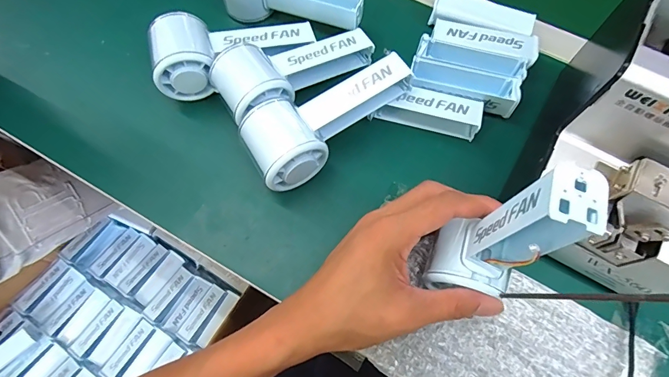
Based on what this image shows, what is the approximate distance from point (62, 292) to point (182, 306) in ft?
0.702

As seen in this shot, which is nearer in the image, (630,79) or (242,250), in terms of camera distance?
(630,79)

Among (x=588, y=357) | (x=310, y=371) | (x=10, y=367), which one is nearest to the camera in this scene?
(x=588, y=357)

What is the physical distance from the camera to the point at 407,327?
0.241 m

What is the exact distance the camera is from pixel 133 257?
0.697m

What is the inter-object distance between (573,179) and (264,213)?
9.01 inches

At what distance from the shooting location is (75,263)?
0.691 meters

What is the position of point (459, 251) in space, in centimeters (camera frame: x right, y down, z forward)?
(8.7, 4.4, 26.6)

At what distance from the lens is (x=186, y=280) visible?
68.1 cm

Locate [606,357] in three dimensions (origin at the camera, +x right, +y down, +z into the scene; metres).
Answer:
(0.206, 0.127, 0.288)

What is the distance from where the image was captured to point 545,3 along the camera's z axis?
3.727 ft

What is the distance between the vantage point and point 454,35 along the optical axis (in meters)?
0.377

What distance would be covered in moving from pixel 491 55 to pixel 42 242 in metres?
0.650

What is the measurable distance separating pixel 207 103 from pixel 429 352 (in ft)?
0.969

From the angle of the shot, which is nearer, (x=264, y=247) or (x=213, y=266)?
(x=264, y=247)

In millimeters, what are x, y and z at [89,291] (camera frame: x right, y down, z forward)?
(-435, 183, 679)

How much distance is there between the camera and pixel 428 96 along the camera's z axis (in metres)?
0.349

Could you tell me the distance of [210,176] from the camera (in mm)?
347

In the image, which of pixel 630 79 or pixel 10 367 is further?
pixel 10 367

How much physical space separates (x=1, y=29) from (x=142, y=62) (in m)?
0.162

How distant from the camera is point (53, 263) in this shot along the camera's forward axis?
68.9 cm

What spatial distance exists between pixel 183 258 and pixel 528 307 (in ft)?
1.935

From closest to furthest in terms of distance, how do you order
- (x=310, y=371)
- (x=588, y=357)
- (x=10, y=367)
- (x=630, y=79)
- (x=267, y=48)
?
(x=630, y=79)
(x=588, y=357)
(x=267, y=48)
(x=310, y=371)
(x=10, y=367)
